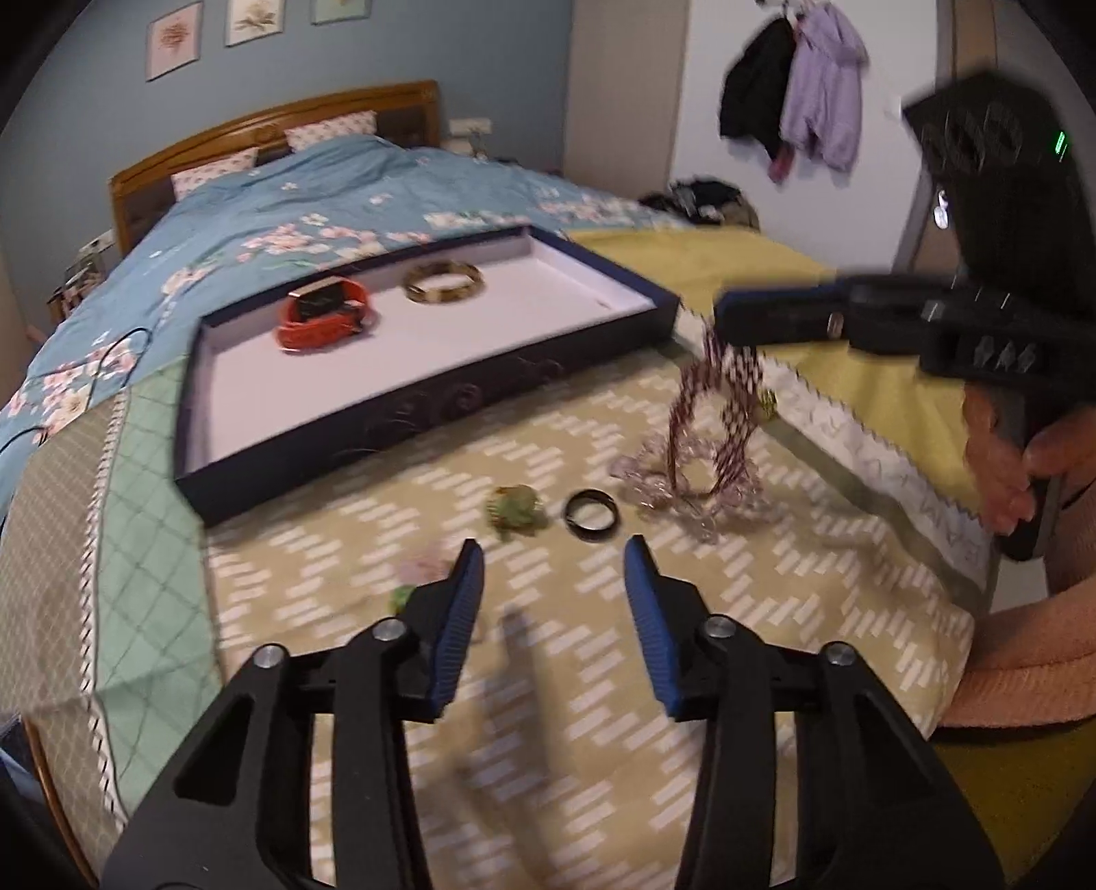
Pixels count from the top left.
Q: Does the green ornament come in narrower than 10 millimeters?
A: nope
Q: in the picture, is the patterned cloth located at (549, 685) down or up relative to the green ornament?
A: down
Q: The location of the open box located at (425, 404): how do I move the green ornament located at (516, 511) there, using the camera's left/right, up/down and forward/back? Measure in mm.
A: left 43 millimeters, up 43 millimeters, forward 25 millimeters
